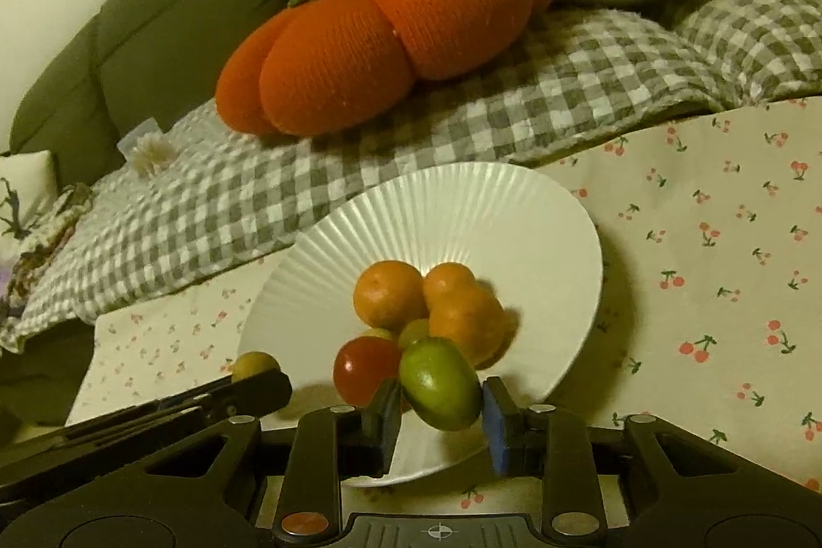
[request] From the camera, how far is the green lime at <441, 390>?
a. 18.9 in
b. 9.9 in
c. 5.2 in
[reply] c.
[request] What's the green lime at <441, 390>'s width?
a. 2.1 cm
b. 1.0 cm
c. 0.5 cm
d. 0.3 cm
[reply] a.
